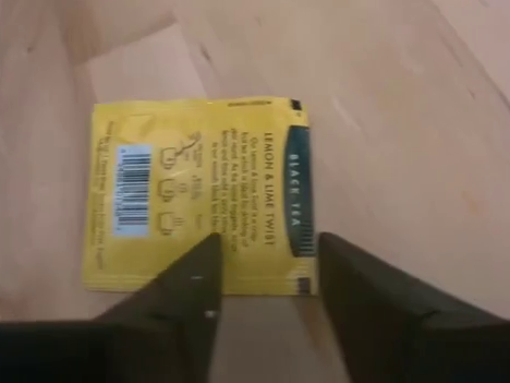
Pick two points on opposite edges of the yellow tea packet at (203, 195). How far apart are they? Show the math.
Real span ≈ 6.0 cm
Edge pixels: (88, 195), (311, 195)
Span in pixels = 311 - 88 = 223 px
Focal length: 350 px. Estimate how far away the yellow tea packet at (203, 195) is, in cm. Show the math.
Distance = focal length × real span / span in pixels = 350 × 6.0 / 223 = 9.4 cm
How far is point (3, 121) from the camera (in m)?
0.109
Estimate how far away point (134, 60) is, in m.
0.111
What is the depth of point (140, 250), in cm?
9.1
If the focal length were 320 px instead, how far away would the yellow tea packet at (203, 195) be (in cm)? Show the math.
Distance = focal length × real span / span in pixels = 320 × 6.0 / 223 = 8.6 cm
